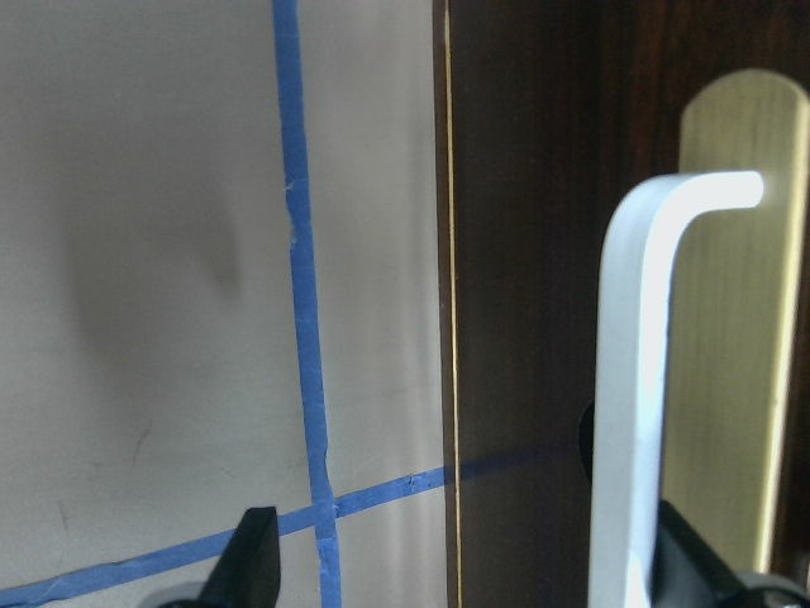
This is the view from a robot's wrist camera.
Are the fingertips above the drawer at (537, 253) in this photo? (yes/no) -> No
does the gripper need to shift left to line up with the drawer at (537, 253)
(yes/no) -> No
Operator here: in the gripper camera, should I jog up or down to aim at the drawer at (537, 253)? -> up
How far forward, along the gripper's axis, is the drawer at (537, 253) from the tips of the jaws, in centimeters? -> 5.3
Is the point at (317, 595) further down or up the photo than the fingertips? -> Down
